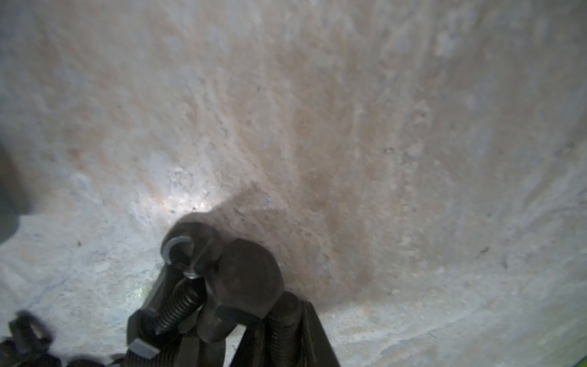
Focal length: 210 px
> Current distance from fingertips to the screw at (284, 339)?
19 mm
